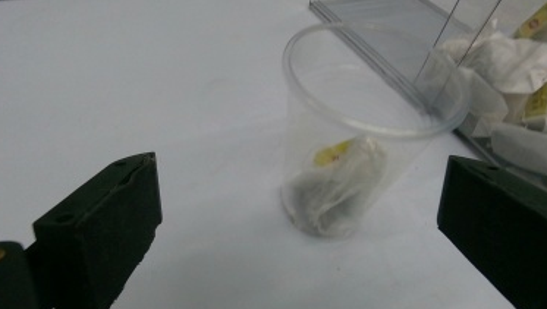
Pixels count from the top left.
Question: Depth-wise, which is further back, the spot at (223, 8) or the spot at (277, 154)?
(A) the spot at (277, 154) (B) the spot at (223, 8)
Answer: (B)

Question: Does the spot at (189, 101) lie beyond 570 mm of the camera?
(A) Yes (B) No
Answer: (B)

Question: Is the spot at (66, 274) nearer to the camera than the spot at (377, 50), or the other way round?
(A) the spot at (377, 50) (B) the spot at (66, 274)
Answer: (B)

